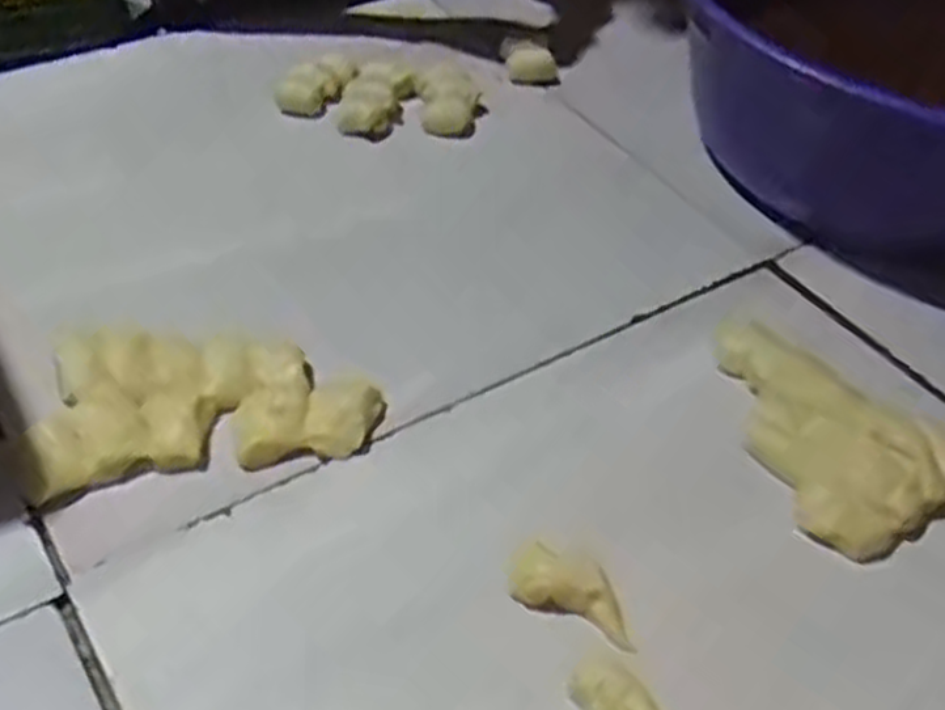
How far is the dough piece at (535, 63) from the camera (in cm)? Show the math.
Edges: (506, 65), (556, 65)
Real size ≈ 4.3 cm
Apparent size = 556 - 506 = 50 px
Focal length ≈ 1010 px
Depth = focal length · real size / apparent size = 1010 · 4.3 / 50 = 86.9 cm
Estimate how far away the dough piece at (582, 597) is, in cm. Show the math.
Edges: (509, 591), (634, 647)
Real size ≈ 6.8 cm
Apparent size = √((634 - 509)² + (647 - 591)²) = 137 px
Depth = focal length · real size / apparent size = 1010 · 6.8 / 137 = 50.1 cm
